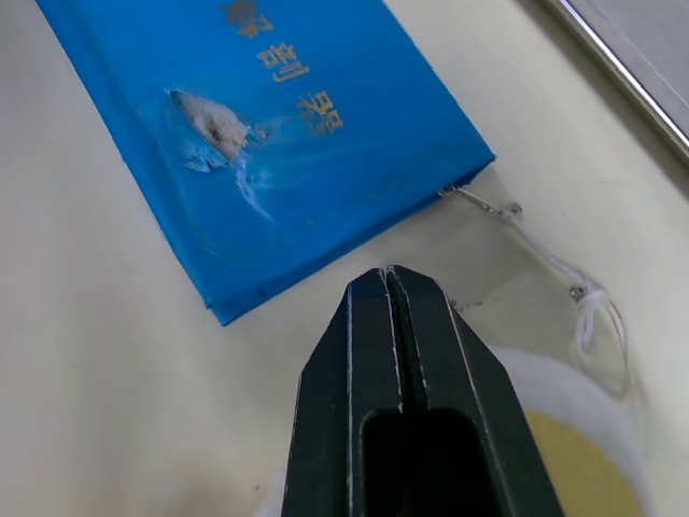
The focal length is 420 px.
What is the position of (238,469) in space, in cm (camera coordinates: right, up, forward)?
(-2.5, -5.0, 9.8)

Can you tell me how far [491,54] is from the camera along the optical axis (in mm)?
154

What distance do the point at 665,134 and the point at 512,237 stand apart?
0.075 m

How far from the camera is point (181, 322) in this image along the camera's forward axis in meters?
0.105

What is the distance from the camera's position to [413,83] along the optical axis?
0.415 ft

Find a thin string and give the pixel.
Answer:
[507,210]

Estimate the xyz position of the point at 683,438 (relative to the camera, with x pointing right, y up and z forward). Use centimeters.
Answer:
(9.7, -5.2, 11.9)

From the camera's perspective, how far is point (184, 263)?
0.102 metres

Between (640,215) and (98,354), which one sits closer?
(98,354)

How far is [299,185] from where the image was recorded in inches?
4.42

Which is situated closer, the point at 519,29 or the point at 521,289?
the point at 521,289

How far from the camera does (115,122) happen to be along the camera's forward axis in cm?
11.2

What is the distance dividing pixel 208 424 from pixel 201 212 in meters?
0.051

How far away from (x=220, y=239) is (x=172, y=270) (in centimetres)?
1.6

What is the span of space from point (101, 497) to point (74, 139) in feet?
0.294

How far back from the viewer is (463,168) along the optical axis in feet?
0.402

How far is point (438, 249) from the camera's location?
123mm
